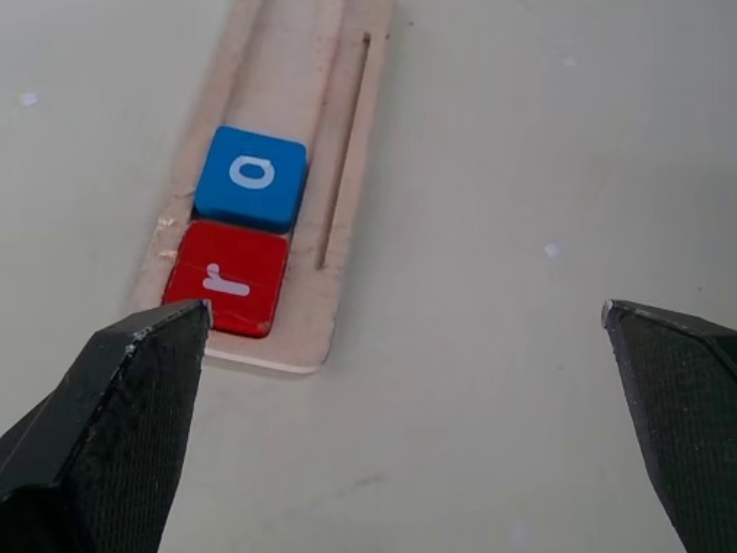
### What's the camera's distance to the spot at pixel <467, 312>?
0.179 meters.

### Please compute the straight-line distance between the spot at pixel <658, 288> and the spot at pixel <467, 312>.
0.068 meters.

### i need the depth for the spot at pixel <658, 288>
0.193 meters.

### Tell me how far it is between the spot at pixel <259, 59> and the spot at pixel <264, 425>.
0.129 meters.

